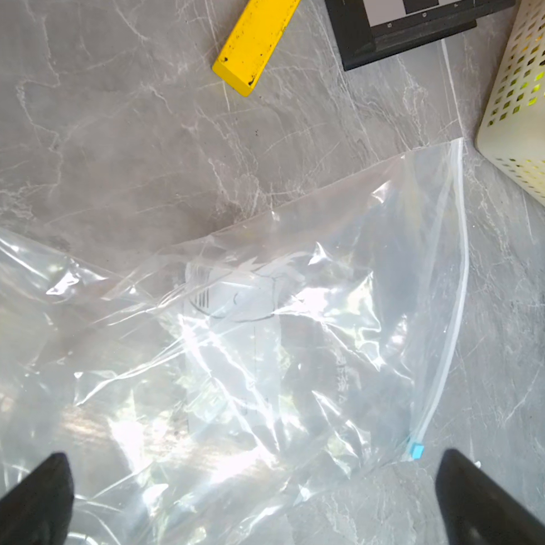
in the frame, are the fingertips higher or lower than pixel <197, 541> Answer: higher
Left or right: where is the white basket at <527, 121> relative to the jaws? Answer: right
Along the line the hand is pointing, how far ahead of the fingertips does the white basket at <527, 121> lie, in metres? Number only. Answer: 0.236
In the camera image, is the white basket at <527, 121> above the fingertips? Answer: yes
